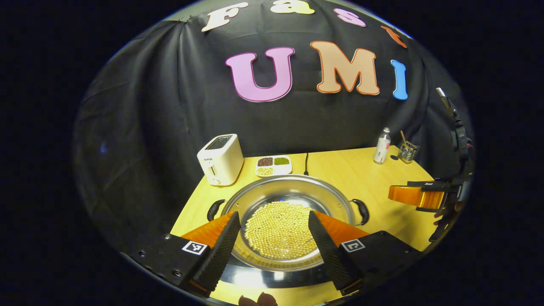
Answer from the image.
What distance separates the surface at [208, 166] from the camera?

~44.6 centimeters

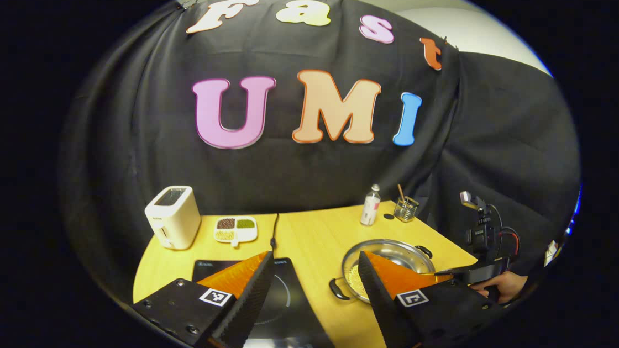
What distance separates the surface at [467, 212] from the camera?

~67.5 centimeters

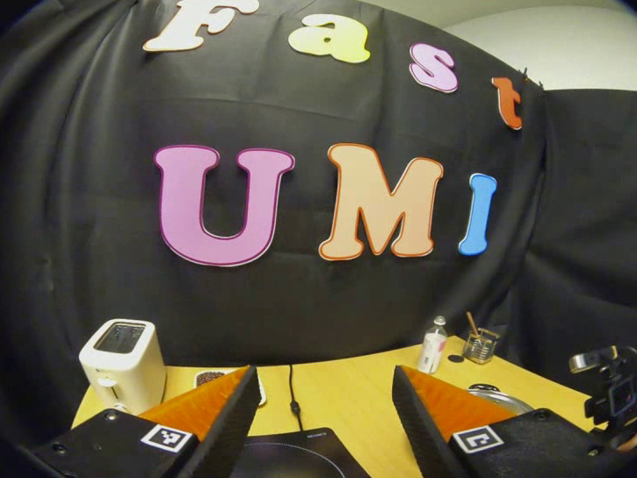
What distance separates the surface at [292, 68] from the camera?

~55.9 centimeters

